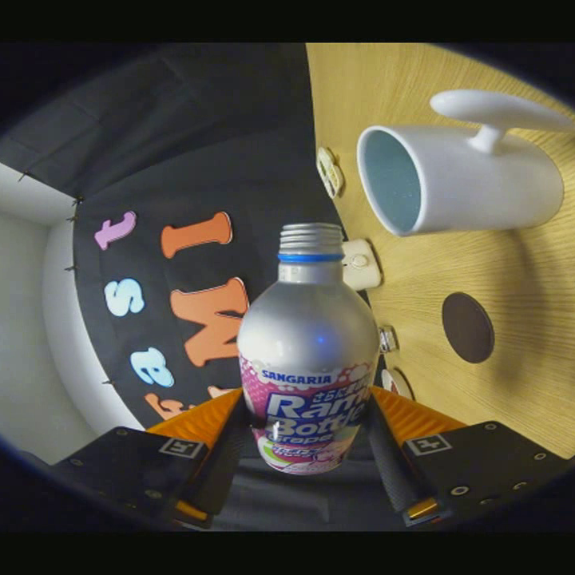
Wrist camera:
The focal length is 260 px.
If a card slides sideways across the lens and the bottle at (307, 336) is still visible after the white cup at (452, 178) is hidden, which side did the card come from, left or right?
Right.
Would it be wrong to deny that the white cup at (452, 178) is to the right of the bottle at (307, 336), from the camera's perspective?
Yes.
With x growing to the right, is centre_x minus the dark round coaster at (466, 320)'s x less than zero?
Yes.
